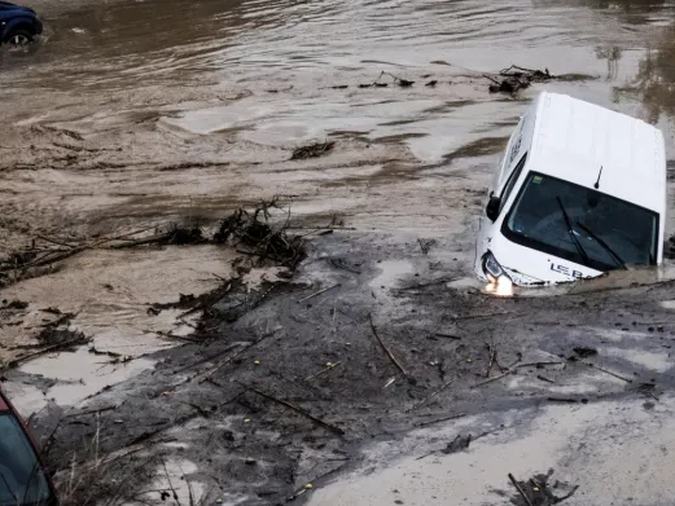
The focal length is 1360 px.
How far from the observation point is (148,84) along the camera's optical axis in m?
18.5

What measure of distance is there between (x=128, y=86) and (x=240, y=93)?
62.1 inches

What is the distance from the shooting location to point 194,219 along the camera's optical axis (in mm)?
13573

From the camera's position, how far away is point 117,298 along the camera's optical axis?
37.9ft

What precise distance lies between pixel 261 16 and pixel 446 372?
13.8 metres

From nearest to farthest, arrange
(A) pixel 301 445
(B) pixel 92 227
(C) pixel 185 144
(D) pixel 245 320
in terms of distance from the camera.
1. (A) pixel 301 445
2. (D) pixel 245 320
3. (B) pixel 92 227
4. (C) pixel 185 144

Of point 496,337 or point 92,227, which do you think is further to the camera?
point 92,227

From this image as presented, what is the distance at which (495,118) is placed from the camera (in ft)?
56.1

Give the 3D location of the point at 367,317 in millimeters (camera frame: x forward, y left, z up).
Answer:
(10909, -235, -515)

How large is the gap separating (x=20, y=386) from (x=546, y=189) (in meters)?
4.62

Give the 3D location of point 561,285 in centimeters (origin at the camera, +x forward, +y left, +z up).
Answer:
(1118, -180, -26)

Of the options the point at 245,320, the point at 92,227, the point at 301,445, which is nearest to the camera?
the point at 301,445

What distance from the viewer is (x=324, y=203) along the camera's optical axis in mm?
13975

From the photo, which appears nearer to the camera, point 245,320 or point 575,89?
point 245,320

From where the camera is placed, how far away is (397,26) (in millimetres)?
22077

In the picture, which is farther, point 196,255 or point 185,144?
point 185,144

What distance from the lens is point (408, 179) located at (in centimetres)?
1487

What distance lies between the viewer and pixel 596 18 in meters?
22.7

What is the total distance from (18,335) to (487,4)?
1453 centimetres

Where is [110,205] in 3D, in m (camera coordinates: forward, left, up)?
(14.00, 2.34, 0.50)

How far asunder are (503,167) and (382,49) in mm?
8140

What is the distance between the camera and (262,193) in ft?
47.0

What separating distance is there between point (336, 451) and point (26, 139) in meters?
8.10
